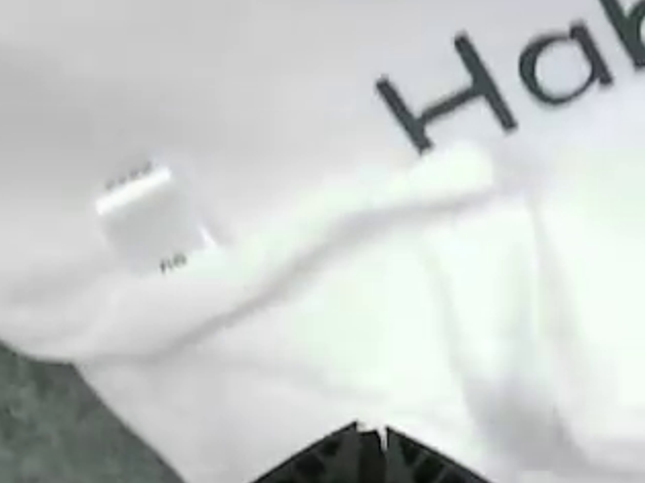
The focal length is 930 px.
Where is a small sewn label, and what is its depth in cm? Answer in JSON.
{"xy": [152, 222], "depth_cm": 17.7}
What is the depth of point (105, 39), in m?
0.165
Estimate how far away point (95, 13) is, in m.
0.163
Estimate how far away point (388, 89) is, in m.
0.168
